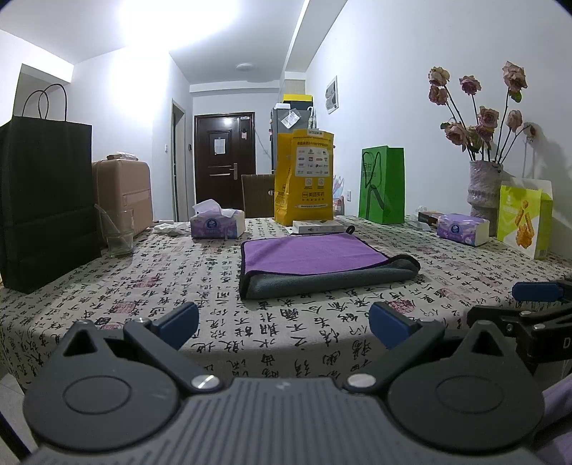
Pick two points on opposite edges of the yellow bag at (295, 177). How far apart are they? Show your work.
True size ≈ 19.2 cm
Endpoints: (275, 177), (332, 177)
Apparent size = 332 − 275 = 57 px
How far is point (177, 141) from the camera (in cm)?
391.3
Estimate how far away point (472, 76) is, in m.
0.497
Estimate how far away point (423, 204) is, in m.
1.213
